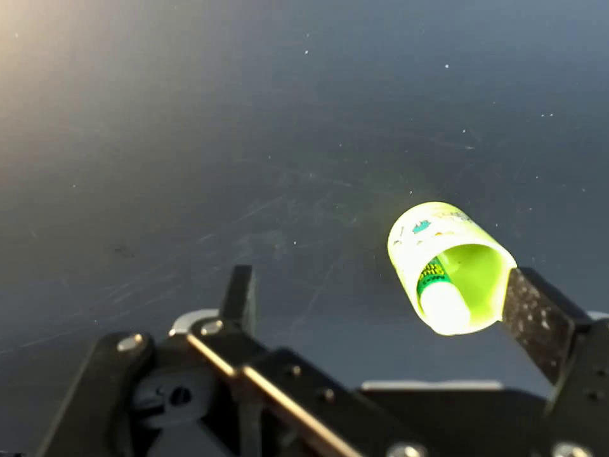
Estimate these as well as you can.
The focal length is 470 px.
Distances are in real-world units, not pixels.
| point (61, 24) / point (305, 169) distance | 23.5 centimetres |
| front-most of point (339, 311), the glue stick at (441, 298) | the glue stick at (441, 298) |
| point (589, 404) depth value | 8.4 centimetres |
